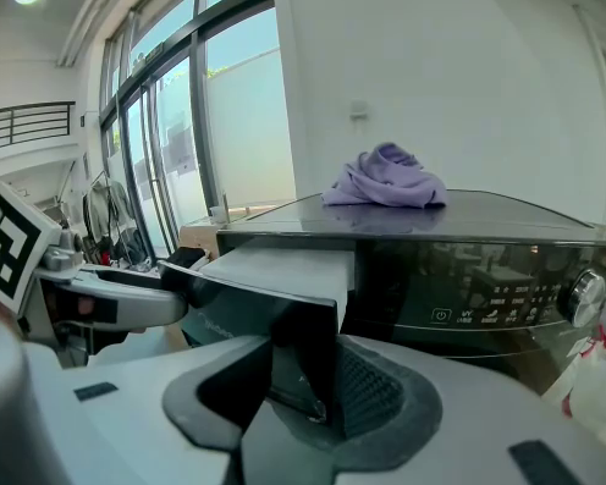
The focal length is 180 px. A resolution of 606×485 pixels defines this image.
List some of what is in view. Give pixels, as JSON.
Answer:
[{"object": "control panel", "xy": [489, 285]}]

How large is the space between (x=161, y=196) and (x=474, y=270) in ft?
8.19

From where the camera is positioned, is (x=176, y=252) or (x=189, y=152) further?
(x=189, y=152)

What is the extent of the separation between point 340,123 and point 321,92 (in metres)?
0.20

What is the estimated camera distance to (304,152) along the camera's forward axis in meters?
0.92

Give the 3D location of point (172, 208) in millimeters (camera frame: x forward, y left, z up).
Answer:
(1852, 1487, 399)

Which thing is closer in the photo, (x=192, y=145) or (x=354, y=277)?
(x=354, y=277)

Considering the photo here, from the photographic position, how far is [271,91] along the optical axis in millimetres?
1102

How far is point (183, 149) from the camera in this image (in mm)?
1529

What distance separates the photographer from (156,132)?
157.8 centimetres

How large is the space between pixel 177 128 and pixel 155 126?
0.43 meters

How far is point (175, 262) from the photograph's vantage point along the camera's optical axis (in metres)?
1.05

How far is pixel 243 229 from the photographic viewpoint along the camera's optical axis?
25.2 centimetres

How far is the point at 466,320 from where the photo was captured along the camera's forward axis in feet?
0.44

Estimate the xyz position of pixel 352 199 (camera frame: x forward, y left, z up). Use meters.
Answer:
(0.332, -0.092, 0.080)

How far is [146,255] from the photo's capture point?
223.9cm

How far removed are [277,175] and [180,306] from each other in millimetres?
1280

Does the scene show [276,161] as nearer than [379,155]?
No
